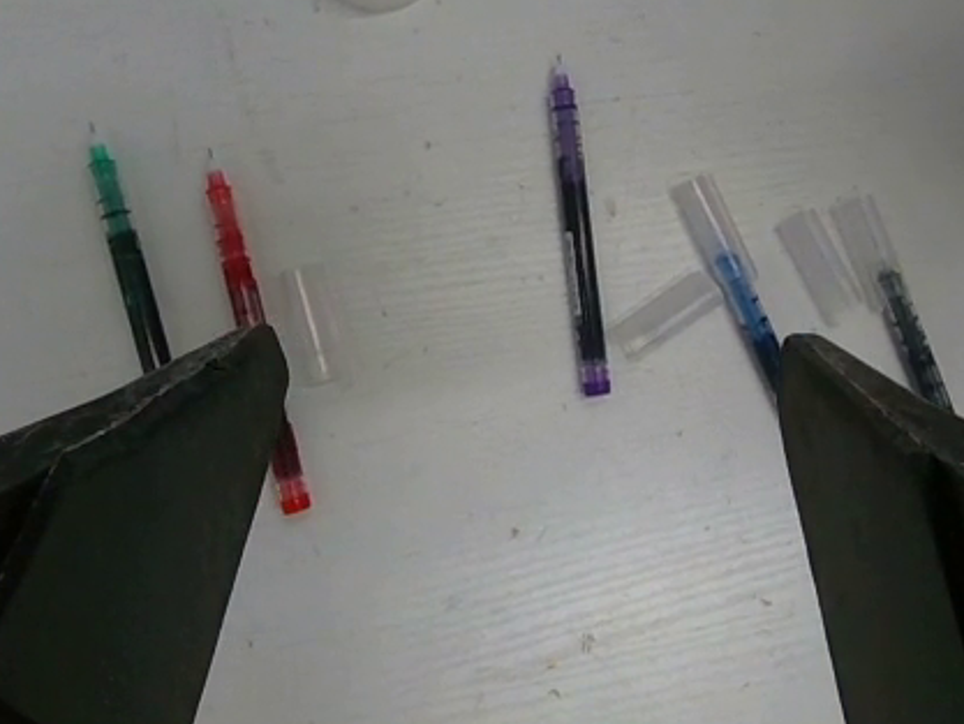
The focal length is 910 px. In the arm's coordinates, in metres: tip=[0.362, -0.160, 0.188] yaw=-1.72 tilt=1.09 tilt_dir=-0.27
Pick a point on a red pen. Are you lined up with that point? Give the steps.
Red pen: pixel (243, 297)
Where the gripper would land if lowered straight down: (441, 387)
Gap right in the image ≈ -0.065 m
Gap up in the image ≈ 0.029 m
Image right, in the arm's axes = (cos(yaw), sin(yaw)) = (cos(-1.72), sin(-1.72)) = (-0.149, -0.989)
Image up, in the arm's axes = (-sin(yaw), cos(yaw)) = (0.989, -0.149)
Move = gap right × image right + gap up × image up = -0.065 × (-0.149, -0.989) + 0.029 × (0.989, -0.149) = (0.038, 0.060) m
Target = tip + move = (0.362, -0.160) + (0.038, 0.060) = (0.400, -0.100) m
Length of the move = √(0.038² + 0.060²) = 0.071 m
Lined up (within 0.02 m)? 0.071 ≥ 0.02, so no
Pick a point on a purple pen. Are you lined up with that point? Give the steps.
Purple pen: pixel (579, 239)
Where the gripper would land if lowered straight down: (441, 387)
Gap right in the image ≈ 0.048 m
Gap up in the image ≈ 0.053 m
Image right, in the arm's axes = (cos(yaw), sin(yaw)) = (cos(-1.72), sin(-1.72)) = (-0.149, -0.989)
Image up, in the arm's axes = (-sin(yaw), cos(yaw)) = (0.989, -0.149)
Move = gap right × image right + gap up × image up = 0.048 × (-0.149, -0.989) + 0.053 × (0.989, -0.149) = (0.045, -0.055) m
Target = tip + move = (0.362, -0.160) + (0.045, -0.055) = (0.407, -0.215) m
Length of the move = √(0.045² + (-0.055)²) = 0.071 m
Lined up (within 0.02 m)? 0.071 ≥ 0.02, so no
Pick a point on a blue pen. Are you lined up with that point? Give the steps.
Blue pen: pixel (701, 207)
Where the gripper would land if lowered straight down: (441, 387)
Gap right in the image ≈ 0.094 m
Gap up in the image ≈ 0.067 m
Image right, in the arm's axes = (cos(yaw), sin(yaw)) = (cos(-1.72), sin(-1.72)) = (-0.149, -0.989)
Image up, in the arm's axes = (-sin(yaw), cos(yaw)) = (0.989, -0.149)
Move = gap right × image right + gap up × image up = 0.094 × (-0.149, -0.989) + 0.067 × (0.989, -0.149) = (0.052, -0.103) m
Target = tip + move = (0.362, -0.160) + (0.052, -0.103) = (0.414, -0.263) m
Length of the move = √(0.052² + (-0.103)²) = 0.115 m
Lined up (within 0.02 m)? 0.115 ≥ 0.02, so no
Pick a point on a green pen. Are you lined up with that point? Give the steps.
Green pen: pixel (137, 287)
Where the gripper would land if lowered straight down: (441, 387)
Gap right in the image ≈ -0.099 m
Gap up in the image ≈ 0.031 m
Image right, in the arm's axes = (cos(yaw), sin(yaw)) = (cos(-1.72), sin(-1.72)) = (-0.149, -0.989)
Image up, in the arm's axes = (-sin(yaw), cos(yaw)) = (0.989, -0.149)
Move = gap right × image right + gap up × image up = -0.099 × (-0.149, -0.989) + 0.031 × (0.989, -0.149) = (0.045, 0.093) m
Target = tip + move = (0.362, -0.160) + (0.045, 0.093) = (0.407, -0.067) m
Length of the move = √(0.045² + 0.093²) = 0.103 m
Lined up (within 0.02 m)? 0.103 ≥ 0.02, so no
